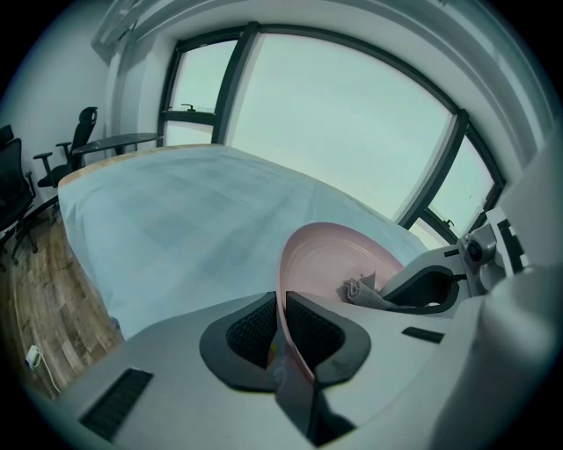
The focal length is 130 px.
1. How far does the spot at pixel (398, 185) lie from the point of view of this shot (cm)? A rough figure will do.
about 77 cm
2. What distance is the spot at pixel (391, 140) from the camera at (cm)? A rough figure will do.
about 65 cm
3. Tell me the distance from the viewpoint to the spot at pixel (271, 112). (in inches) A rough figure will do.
about 31 in
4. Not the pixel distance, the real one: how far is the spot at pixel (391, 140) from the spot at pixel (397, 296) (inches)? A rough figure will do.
about 41 in
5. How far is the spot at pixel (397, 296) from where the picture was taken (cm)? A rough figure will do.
about 10 cm
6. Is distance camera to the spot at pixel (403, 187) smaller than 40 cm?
nope
